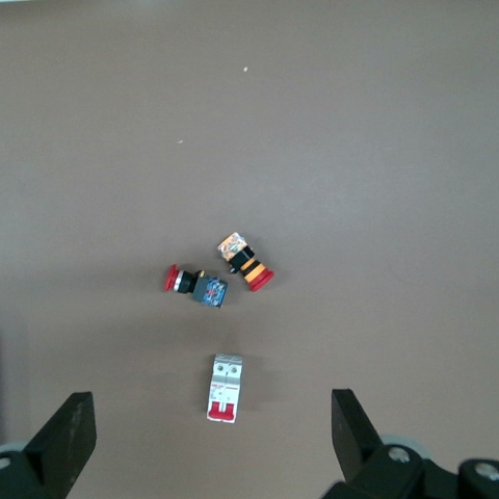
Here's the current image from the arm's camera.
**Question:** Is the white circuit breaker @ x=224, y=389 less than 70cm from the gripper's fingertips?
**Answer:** yes

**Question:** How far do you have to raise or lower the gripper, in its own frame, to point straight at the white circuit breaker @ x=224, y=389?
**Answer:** down 14.6cm

